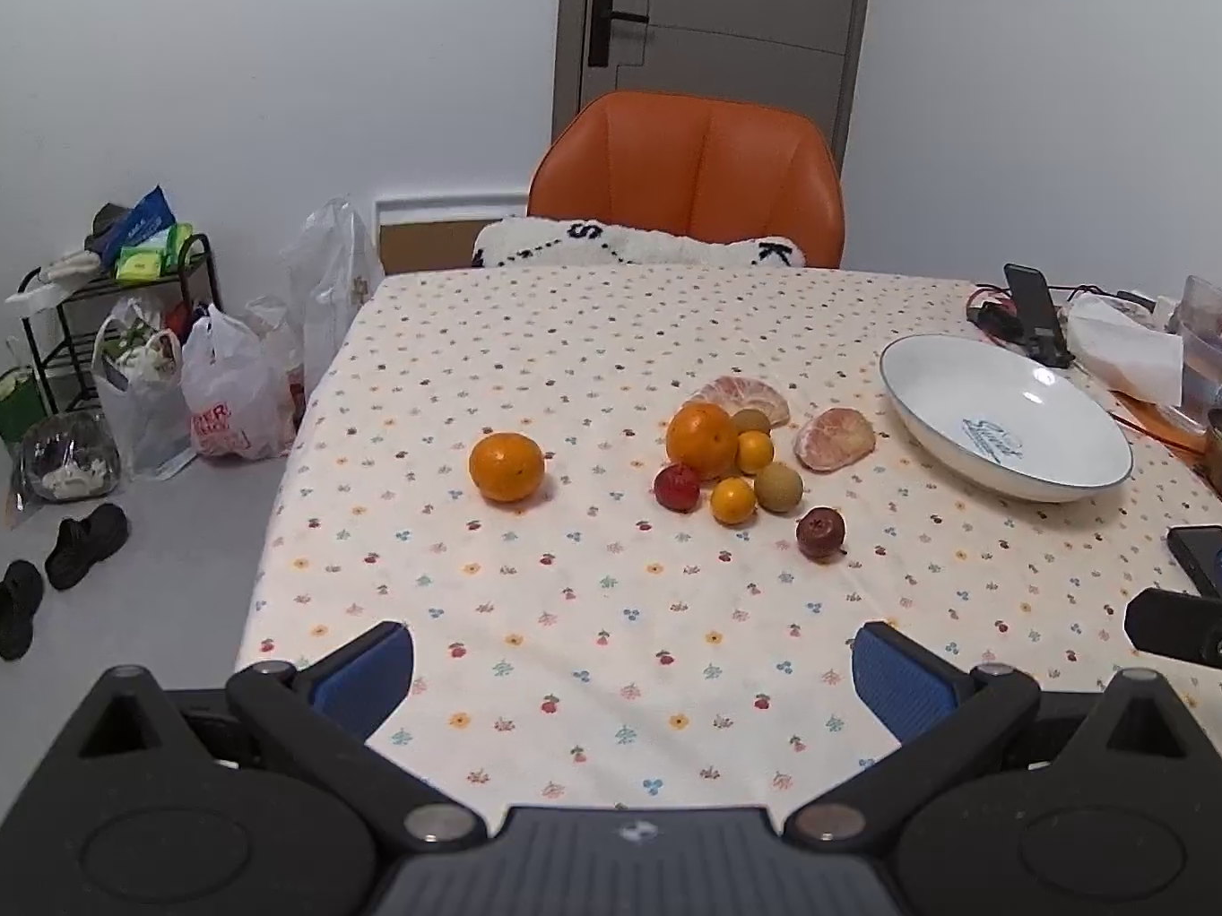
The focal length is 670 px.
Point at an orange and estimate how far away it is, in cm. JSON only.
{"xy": [507, 462], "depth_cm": 33.8}
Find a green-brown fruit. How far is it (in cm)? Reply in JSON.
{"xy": [780, 487], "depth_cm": 35.7}
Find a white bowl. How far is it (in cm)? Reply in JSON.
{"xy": [1000, 418], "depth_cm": 46.8}
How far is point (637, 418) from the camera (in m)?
0.434
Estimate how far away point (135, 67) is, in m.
1.176
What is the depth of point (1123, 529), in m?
0.377
